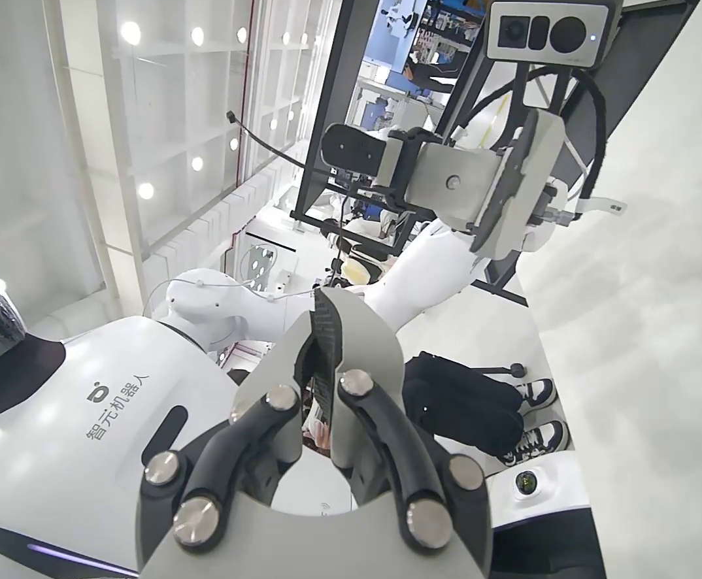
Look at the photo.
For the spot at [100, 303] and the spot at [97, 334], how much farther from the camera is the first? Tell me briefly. 2.84 m farther.
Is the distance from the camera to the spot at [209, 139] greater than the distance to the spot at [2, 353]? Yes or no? yes
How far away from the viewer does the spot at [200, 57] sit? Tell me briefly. About 3.36 m.
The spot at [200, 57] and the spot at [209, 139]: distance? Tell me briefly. Best guess: 0.97 m.
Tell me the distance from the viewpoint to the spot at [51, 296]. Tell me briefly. 2.76 m from the camera.
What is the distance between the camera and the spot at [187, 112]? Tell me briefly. Approximately 3.50 m.
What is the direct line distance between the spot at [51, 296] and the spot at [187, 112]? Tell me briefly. About 2.48 m, straight-line.
